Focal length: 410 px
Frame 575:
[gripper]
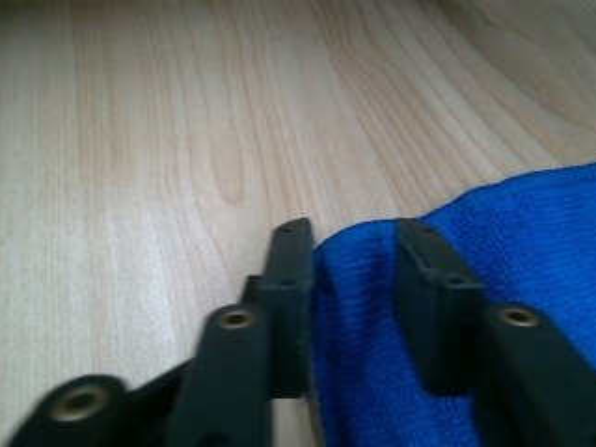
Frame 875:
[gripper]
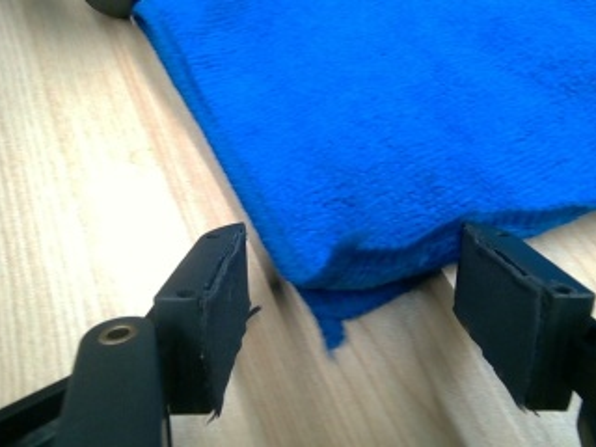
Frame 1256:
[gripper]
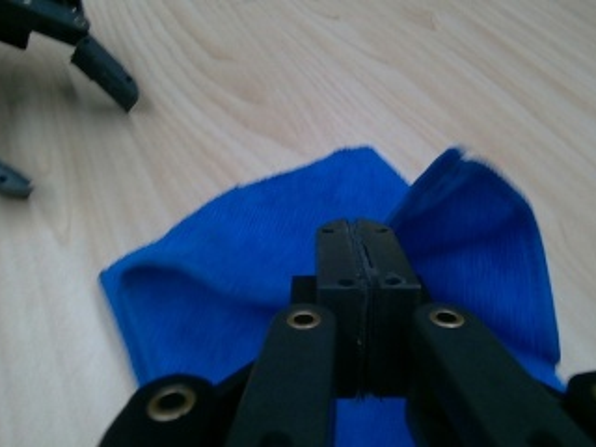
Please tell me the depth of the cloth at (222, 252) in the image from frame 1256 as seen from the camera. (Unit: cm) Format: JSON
{"result_cm": 18.9}
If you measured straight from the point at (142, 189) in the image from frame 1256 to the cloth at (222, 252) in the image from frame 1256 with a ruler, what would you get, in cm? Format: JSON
{"result_cm": 6.5}
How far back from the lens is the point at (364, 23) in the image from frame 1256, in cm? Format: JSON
{"result_cm": 31.8}
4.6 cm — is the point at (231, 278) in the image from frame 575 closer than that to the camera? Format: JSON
{"result": false}
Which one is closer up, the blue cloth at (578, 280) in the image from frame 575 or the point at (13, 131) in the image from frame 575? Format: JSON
{"result": "blue cloth at (578, 280) in the image from frame 575"}
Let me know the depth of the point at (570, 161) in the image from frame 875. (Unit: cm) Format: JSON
{"result_cm": 10.6}
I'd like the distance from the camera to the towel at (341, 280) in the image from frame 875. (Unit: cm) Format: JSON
{"result_cm": 9.2}
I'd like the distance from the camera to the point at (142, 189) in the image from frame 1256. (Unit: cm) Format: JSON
{"result_cm": 22.0}
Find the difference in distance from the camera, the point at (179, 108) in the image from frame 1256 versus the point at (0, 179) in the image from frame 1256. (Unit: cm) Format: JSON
{"result_cm": 6.0}
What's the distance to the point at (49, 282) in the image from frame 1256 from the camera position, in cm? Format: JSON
{"result_cm": 18.9}
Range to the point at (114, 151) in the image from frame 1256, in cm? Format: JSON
{"result_cm": 23.4}
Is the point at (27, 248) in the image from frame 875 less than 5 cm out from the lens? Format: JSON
{"result": false}
